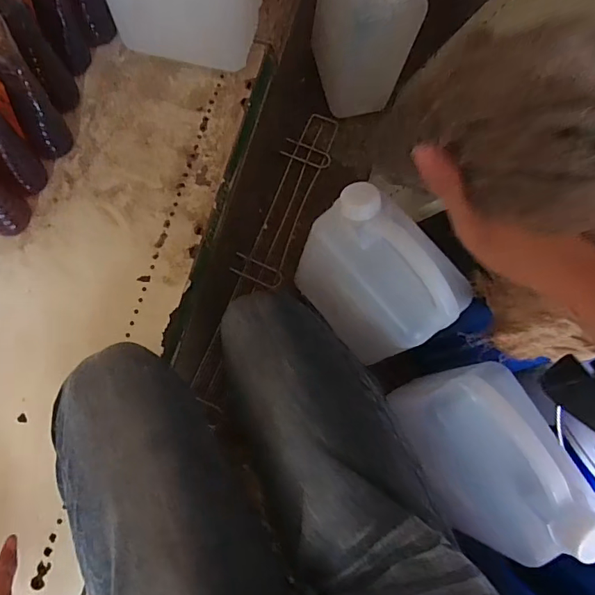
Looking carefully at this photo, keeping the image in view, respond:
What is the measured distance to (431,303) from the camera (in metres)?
0.52

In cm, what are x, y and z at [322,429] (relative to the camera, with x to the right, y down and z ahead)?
(2.3, 13.0, 45.4)

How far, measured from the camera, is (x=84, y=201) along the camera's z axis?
61.1 centimetres

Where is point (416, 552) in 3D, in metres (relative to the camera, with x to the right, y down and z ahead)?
(0.099, 0.216, 0.400)

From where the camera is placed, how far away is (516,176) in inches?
10.66

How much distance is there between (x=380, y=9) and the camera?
645mm

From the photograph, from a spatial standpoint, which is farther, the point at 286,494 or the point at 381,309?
the point at 381,309

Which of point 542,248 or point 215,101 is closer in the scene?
point 542,248

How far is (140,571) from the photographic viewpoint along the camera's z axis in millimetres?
351

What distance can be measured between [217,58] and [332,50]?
247mm

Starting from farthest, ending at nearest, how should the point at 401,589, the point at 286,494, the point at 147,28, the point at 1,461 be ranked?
1. the point at 147,28
2. the point at 1,461
3. the point at 286,494
4. the point at 401,589

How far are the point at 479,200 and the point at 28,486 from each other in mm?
556

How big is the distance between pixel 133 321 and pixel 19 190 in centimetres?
23.1

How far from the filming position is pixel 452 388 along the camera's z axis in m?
0.51

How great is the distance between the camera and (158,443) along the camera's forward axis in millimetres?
402

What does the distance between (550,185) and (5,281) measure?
24.18 inches

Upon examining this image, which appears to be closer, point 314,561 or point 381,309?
point 314,561

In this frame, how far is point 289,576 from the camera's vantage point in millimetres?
410

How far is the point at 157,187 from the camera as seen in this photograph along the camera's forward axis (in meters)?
0.62

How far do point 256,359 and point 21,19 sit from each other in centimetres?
47.1

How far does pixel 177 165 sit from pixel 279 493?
45.3 centimetres

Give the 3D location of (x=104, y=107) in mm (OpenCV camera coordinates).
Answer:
(-293, -289, 650)

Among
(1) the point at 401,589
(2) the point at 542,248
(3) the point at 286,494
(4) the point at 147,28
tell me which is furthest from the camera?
(4) the point at 147,28
